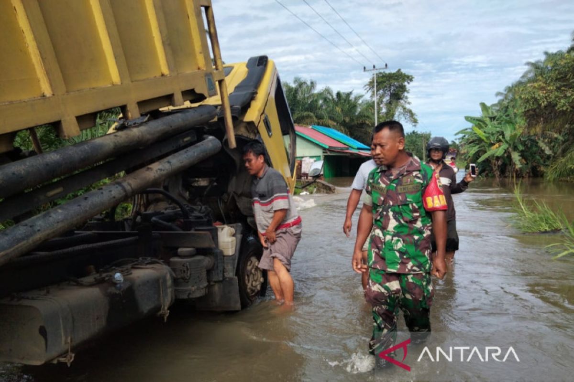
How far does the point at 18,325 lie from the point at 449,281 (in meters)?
4.66

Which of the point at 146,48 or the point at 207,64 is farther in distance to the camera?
the point at 207,64

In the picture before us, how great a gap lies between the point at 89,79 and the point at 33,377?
2.22 meters

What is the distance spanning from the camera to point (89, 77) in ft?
8.29

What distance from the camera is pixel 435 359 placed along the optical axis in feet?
11.3

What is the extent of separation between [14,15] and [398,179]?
2366 mm

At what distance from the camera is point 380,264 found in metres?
3.12

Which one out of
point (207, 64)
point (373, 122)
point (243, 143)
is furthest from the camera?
point (373, 122)

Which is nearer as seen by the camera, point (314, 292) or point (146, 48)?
point (146, 48)

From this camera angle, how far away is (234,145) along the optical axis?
385 cm

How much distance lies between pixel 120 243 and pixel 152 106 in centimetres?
110

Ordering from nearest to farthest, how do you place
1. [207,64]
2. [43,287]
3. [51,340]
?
[51,340] → [43,287] → [207,64]

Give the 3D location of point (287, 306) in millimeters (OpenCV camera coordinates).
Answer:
(7, 1159, 4602)

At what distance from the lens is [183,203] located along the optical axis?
4.65 m

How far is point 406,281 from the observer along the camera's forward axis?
3.05 m

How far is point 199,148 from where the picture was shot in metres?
3.44

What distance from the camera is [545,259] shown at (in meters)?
6.53

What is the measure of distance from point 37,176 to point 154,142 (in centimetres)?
100

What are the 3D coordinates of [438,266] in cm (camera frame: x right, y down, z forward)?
(103, 52, 313)

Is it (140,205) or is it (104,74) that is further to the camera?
(140,205)

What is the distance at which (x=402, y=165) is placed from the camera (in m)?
3.18

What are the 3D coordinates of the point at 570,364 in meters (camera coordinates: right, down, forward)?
(2.01, 1.23, 3.27)

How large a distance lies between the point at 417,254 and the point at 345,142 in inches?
1152
